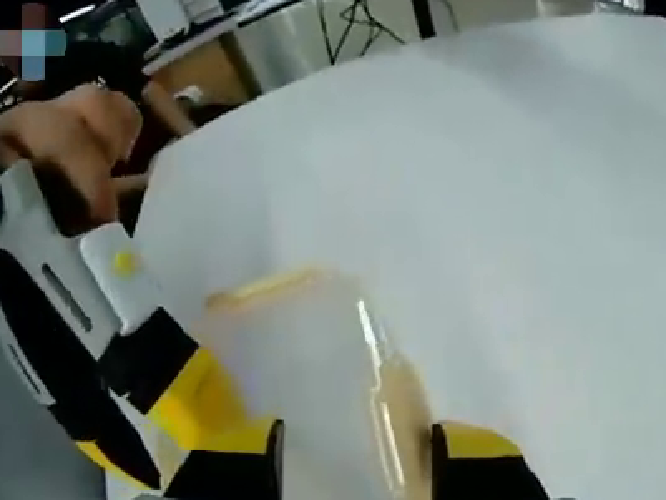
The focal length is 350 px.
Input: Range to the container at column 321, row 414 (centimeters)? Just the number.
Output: 19.6
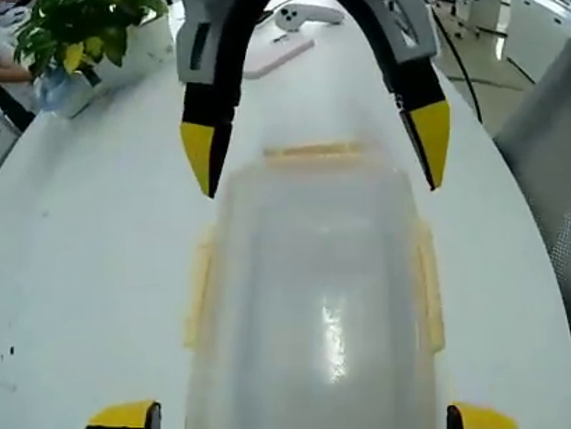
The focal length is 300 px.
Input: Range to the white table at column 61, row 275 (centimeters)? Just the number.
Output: 26.7
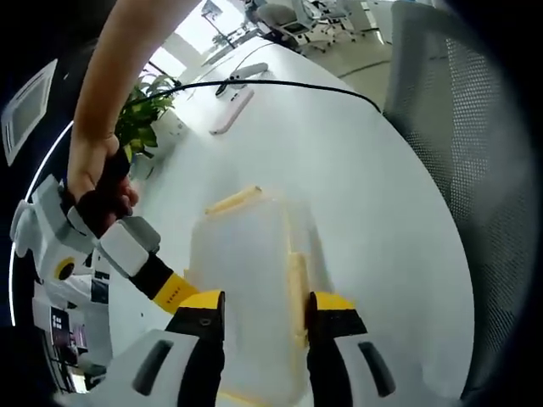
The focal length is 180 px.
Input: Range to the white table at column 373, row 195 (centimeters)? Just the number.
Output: 16.3
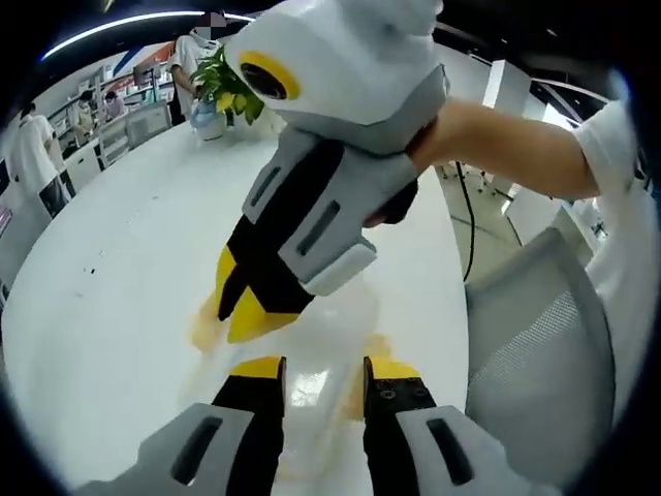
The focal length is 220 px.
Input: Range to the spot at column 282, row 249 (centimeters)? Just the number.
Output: 9.9
